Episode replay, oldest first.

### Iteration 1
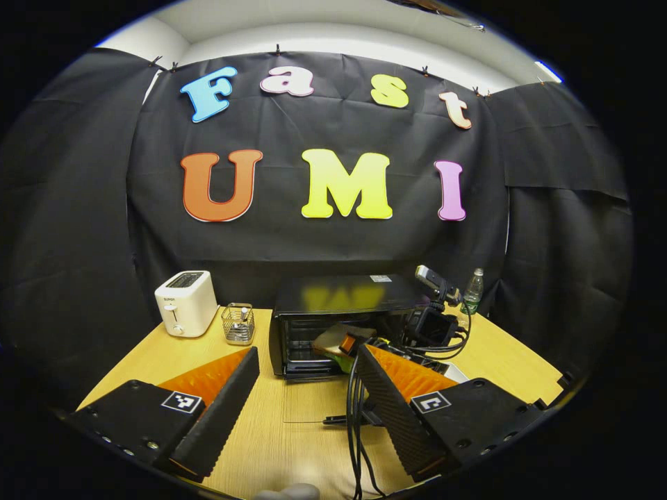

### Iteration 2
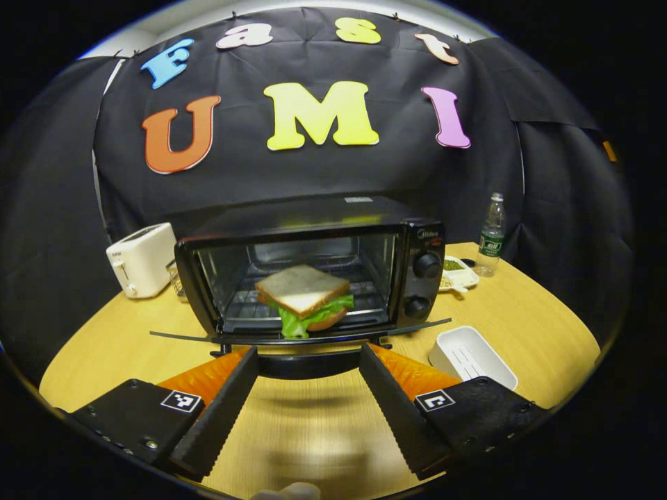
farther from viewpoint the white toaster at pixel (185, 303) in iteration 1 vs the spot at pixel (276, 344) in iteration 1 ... white toaster at pixel (185, 303) in iteration 1
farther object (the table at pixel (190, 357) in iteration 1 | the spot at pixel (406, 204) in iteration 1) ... spot at pixel (406, 204) in iteration 1
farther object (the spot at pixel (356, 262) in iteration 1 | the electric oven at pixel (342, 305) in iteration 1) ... spot at pixel (356, 262) in iteration 1
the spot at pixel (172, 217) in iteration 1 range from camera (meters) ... 0.620
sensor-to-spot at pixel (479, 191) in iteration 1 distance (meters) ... 0.797
